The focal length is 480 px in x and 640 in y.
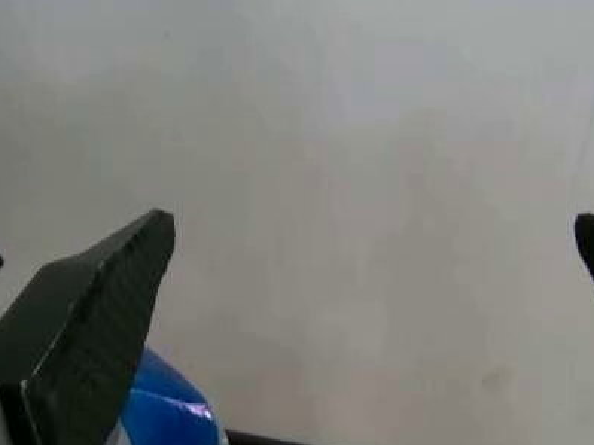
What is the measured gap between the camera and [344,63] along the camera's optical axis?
0.51m

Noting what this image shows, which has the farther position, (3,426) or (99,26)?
(99,26)

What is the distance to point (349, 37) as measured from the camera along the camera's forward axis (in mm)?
502

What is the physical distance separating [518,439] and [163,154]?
19.70 inches

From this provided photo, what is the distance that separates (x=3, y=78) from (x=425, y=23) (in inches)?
19.26

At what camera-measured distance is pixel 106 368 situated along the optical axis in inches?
3.52

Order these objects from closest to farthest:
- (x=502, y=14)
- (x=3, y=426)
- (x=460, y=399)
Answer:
(x=3, y=426) < (x=502, y=14) < (x=460, y=399)

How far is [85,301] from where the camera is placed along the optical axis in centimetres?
8.4

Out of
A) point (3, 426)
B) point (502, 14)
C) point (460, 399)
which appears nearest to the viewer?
point (3, 426)

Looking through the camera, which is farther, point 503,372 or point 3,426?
point 503,372

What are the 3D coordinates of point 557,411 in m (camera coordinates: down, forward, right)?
(0.168, 0.563, 0.309)

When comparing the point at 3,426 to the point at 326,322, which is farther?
the point at 326,322

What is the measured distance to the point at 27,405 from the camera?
6.9 centimetres

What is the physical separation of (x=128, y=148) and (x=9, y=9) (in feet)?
0.57

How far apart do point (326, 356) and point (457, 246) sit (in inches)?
7.44

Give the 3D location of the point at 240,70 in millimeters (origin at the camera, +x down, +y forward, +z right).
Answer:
(-124, 533, -62)

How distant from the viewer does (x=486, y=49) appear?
0.48 m

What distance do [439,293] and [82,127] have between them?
444 mm

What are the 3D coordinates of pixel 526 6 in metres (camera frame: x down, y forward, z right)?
(-0.158, 0.462, 0.224)

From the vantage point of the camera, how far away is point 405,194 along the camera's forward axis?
53.3 cm

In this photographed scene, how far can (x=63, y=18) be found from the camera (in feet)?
1.83

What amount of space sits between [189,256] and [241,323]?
0.09m

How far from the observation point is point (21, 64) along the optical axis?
22.93 inches
